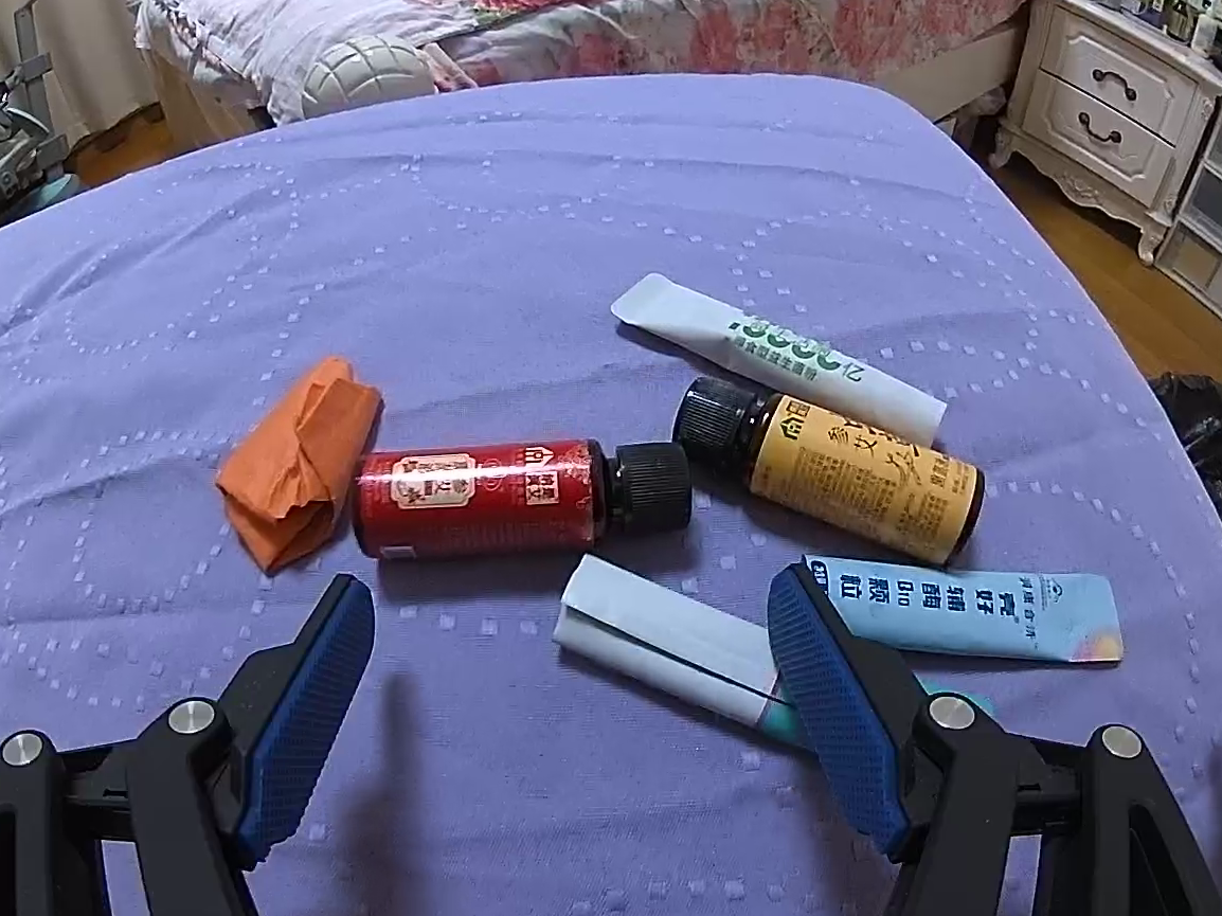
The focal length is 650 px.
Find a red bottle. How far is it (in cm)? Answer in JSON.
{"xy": [521, 497], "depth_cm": 12.9}
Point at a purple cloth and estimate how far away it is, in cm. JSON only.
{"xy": [539, 869], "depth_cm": 9.9}
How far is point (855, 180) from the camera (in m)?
0.227
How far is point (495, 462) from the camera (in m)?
0.132
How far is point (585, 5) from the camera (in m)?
0.471
